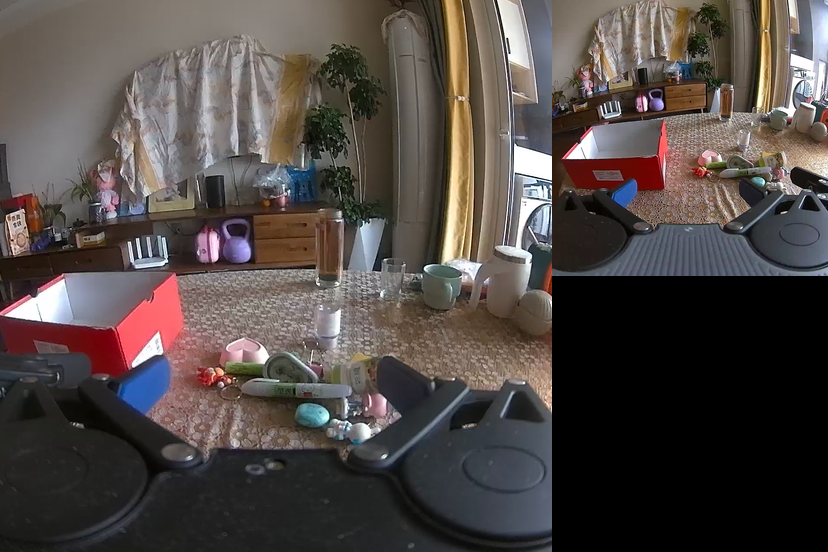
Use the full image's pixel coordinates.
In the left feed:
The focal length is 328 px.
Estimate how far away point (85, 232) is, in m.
1.85
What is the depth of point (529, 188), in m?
1.52
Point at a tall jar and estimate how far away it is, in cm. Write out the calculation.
Position in the image: (329, 249)
Endpoints: (328, 287), (331, 208)
Span in pixels = √((331 − 328)² + (287 − 208)²) = 79 px
Real span ≈ 18.1 cm
Depth = focal length × real span / span in pixels = 328 × 18.1 / 79 = 75.1 cm
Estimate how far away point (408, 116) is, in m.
1.65
